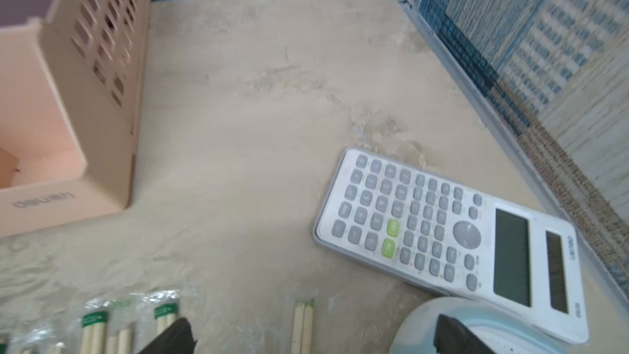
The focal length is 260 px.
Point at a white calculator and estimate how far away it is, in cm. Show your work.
Pixel: (449, 233)
Opposite edges: (328, 190), (582, 287)
Apparent size = sqrt((582 - 328)**2 + (287 - 190)**2) = 272 px
True size ~ 18.0 cm
Distance = focal length * true size / apparent size = 260 * 18.0 / 272 = 17.2 cm
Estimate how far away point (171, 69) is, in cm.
28.6
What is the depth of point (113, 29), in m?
0.235
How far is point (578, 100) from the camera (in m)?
0.249
